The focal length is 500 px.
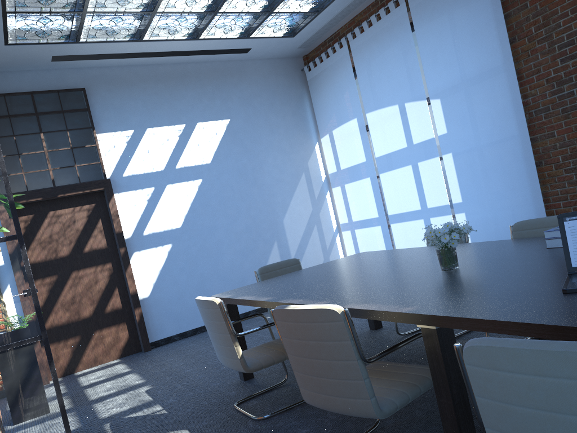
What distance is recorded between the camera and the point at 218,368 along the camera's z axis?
5165 mm

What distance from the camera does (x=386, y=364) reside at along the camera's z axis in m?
2.86

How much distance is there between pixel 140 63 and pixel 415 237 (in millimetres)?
4640

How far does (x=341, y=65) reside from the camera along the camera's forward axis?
7598 millimetres

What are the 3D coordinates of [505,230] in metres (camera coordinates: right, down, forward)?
(2.48, -0.07, 5.71)

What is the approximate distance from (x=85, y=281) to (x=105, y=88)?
2.68 meters

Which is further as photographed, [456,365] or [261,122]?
[261,122]

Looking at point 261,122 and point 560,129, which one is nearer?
point 560,129

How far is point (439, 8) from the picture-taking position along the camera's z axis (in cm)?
584

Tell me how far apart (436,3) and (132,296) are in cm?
536

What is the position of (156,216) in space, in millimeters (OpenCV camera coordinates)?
(-1893, -291, 7183)

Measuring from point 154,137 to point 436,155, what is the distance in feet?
13.0

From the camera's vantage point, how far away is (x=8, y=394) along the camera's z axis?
3911 millimetres

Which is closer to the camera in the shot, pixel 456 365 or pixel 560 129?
pixel 456 365

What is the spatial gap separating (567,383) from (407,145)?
19.5ft

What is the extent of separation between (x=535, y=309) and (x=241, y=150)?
255 inches

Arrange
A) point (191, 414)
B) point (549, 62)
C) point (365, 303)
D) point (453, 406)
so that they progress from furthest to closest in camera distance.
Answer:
point (549, 62), point (191, 414), point (365, 303), point (453, 406)

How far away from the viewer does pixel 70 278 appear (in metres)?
6.63

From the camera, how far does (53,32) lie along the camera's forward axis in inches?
224

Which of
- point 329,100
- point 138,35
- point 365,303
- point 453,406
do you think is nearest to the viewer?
point 453,406

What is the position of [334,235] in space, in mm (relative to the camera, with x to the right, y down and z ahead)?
(789, -8, 8581)

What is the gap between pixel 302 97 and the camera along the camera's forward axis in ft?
27.9

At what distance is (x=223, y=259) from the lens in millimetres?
7604
